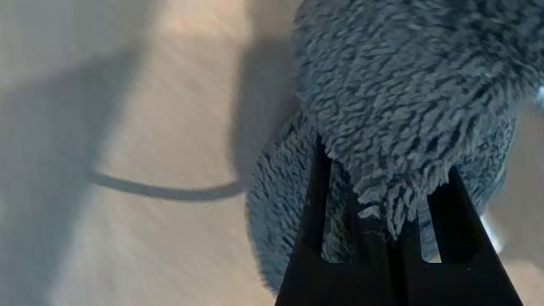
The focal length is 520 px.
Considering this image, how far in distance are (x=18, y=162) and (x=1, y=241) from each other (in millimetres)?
53

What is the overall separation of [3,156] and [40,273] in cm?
7.0

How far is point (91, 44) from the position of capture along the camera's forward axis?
0.619 feet

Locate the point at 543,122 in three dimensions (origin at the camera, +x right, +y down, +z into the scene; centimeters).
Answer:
(9.3, -1.0, 16.7)

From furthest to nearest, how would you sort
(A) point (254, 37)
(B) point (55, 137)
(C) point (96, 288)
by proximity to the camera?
(C) point (96, 288), (B) point (55, 137), (A) point (254, 37)

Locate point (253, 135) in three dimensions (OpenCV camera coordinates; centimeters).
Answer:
(-0.6, -0.7, 20.0)

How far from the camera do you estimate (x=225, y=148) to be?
0.672 ft

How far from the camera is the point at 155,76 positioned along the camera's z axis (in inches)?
7.55

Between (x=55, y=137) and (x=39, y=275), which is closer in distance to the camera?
(x=55, y=137)

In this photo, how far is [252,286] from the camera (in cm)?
24.7

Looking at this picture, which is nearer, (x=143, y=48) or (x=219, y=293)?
(x=143, y=48)

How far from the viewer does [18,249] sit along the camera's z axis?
0.260 meters

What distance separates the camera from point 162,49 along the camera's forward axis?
18.5 cm

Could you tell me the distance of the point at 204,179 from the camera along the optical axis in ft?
0.707

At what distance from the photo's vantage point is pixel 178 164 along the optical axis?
21.3 centimetres

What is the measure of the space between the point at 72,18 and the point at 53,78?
0.027 m

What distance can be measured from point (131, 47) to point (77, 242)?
108mm

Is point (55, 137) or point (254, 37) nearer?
point (254, 37)

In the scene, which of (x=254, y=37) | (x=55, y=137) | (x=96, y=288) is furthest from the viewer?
(x=96, y=288)

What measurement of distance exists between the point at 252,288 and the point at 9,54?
14.1cm

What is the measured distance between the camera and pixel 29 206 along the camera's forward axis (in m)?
0.243

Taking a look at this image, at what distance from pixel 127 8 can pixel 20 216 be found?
0.397ft

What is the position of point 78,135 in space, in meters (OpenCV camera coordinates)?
(-0.075, -0.007, 0.214)
